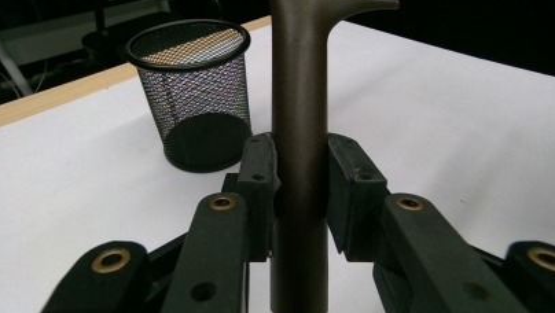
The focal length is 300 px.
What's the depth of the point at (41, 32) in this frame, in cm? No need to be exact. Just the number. 129
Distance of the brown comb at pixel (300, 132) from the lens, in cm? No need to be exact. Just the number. 8
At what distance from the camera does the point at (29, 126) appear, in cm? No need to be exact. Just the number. 31
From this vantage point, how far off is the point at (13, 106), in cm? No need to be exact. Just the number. 38
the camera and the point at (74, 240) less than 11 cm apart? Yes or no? No.
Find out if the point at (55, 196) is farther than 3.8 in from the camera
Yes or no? Yes.
